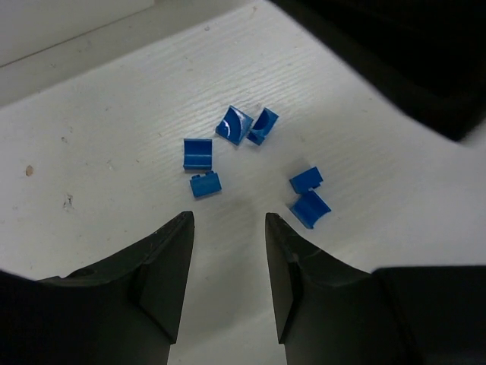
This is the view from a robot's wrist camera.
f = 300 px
Q1. How far in the gripper's pointing direction does the white platform at (x=100, y=136) lie beyond the fingertips? [millimetres] Answer in a sentence.
A1. Only counting the approach direction, the white platform at (x=100, y=136) is forward of the fingertip plane by 44 mm.

Q2. Is the gripper's aim off the white platform at (x=100, y=136) by no more than 30 mm?
A2. no

